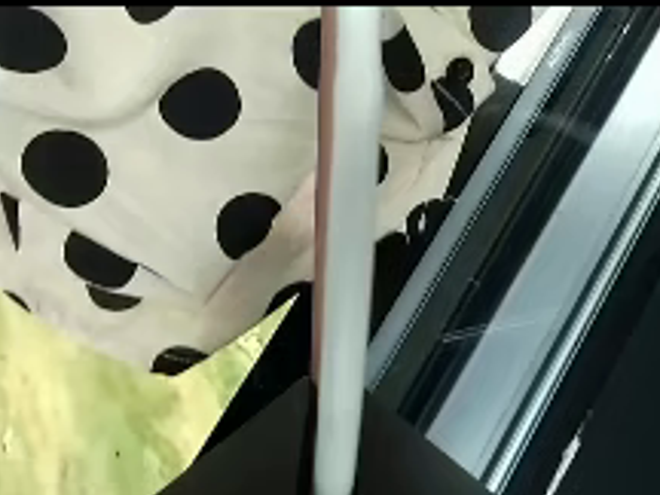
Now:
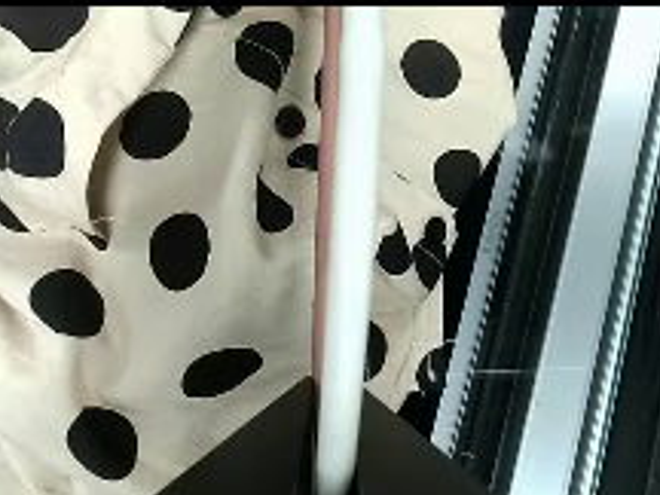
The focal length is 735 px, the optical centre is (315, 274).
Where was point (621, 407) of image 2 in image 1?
[635, 255]
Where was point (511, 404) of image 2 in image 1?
[524, 222]
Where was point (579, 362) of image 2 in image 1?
[603, 202]
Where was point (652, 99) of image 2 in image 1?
out of view
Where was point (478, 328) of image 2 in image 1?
[510, 141]
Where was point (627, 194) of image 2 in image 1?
out of view
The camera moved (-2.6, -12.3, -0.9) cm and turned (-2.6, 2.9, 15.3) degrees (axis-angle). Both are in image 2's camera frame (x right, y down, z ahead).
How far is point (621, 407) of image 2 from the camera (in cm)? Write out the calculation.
Same point in image 1: (635, 255)
Lens distortion: small
Corrected for the turn = (635, 255) rotated by (2.6, -2.9, -15.3) degrees = (573, 145)
Shift in y = 145 - 407 = -262 px
Pixels from centre = 145 - 274 = -129 px
Depth = (focal length × move down - pixels from centre × move ahead) / shift = (735 × (-12.3) - (-129) × (-0.9)) / (-262) = (-9040.5 - 116.1) / (-262) = -9156.6 / (-262) = 34.9 cm
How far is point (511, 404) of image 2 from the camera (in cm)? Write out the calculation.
Same point in image 1: (524, 222)
Lens distortion: small
Corrected for the turn = (524, 222) rotated by (2.6, -2.9, -15.3) degrees = (461, 141)
Shift in y = 141 - 404 = -263 px
Pixels from centre = 141 - 274 = -133 px
Depth = (focal length × move down - pixels from centre × move ahead) / shift = (735 × (-12.3) - (-133) × (-0.9)) / (-263) = (-9040.5 - 119.7) / (-263) = -9160.2 / (-263) = 34.8 cm
